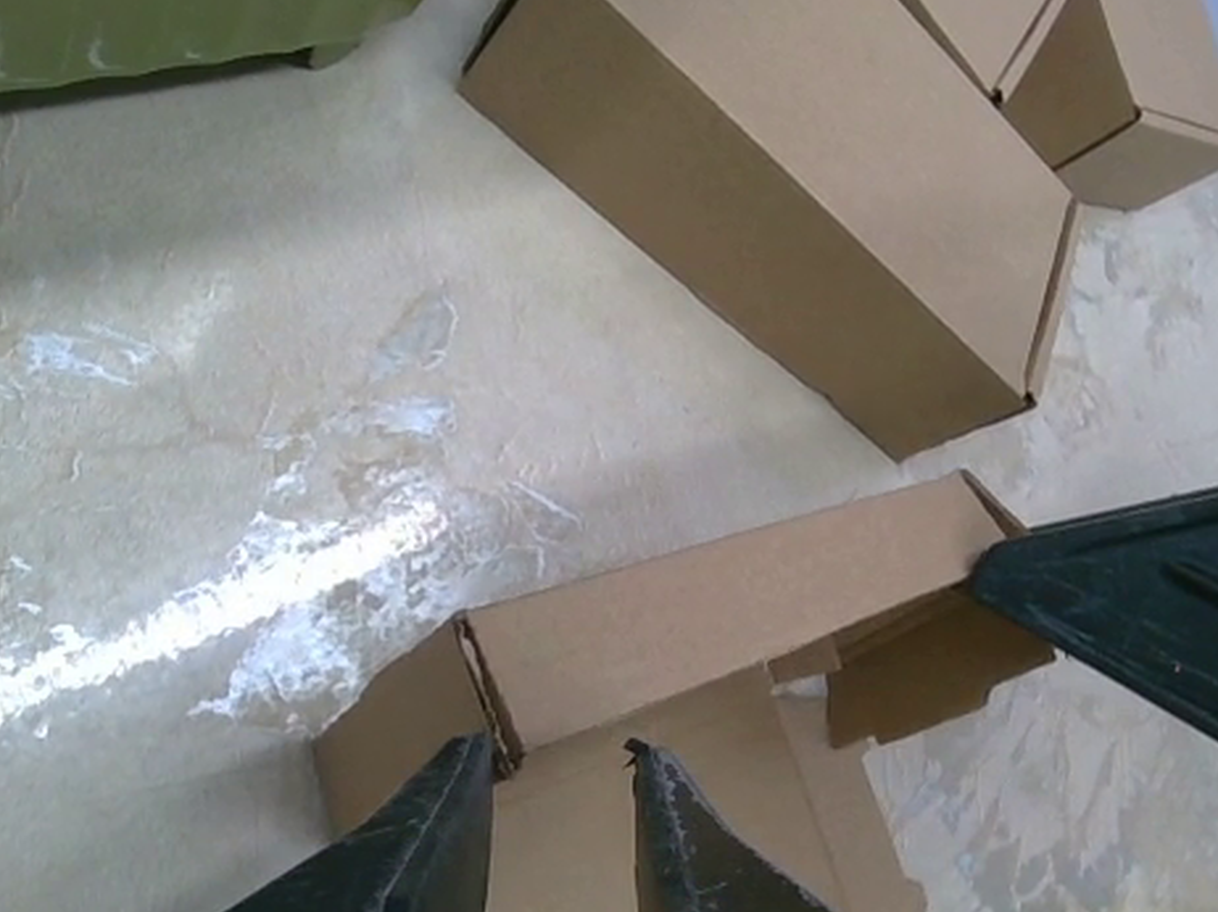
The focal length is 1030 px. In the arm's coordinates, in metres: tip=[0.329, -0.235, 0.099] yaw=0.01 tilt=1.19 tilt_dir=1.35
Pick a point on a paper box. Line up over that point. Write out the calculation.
Paper box: pixel (668, 649)
Going straight down, the gripper lands at: (556, 764)
Offset right in the picture ≈ 0.020 m
Offset up in the picture ≈ 0.020 m
Picture right, in the arm's axes = (cos(yaw), sin(yaw)) = (cos(0.01), sin(0.01)) = (1.000, 0.010)
Picture up, in the arm's axes = (-sin(yaw), cos(yaw)) = (-0.010, 1.000)
Move = offset right · picture right + offset up · picture up = 0.020 · (1.000, 0.010) + 0.020 · (-0.010, 1.000) = (0.020, 0.020) m
Goal = tip + move = (0.329, -0.235) + (0.020, 0.020) = (0.349, -0.215) m
Distance to move = √(0.020² + 0.020²) = 0.028 m
Lined up before moving (within 0.02 m)? 0.028 ≥ 0.02, so no
